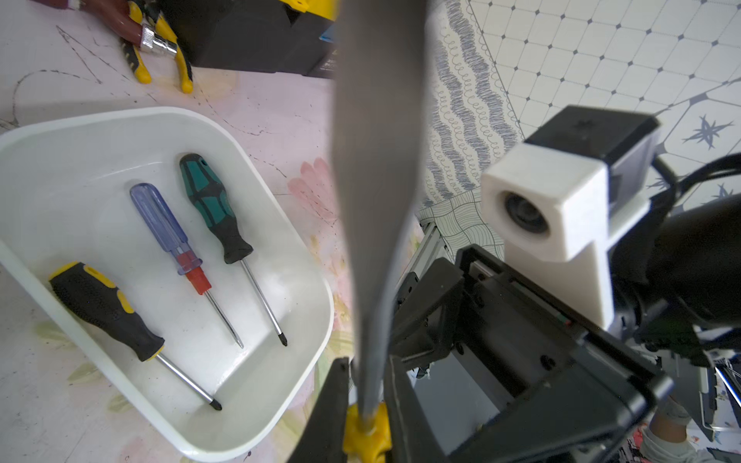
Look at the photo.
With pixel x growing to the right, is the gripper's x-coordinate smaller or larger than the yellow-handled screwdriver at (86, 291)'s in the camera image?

Larger.

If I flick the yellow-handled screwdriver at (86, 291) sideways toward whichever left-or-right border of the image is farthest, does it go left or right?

Right.

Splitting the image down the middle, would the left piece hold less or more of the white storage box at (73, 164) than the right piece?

More.

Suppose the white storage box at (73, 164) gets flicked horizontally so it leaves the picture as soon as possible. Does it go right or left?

Left.

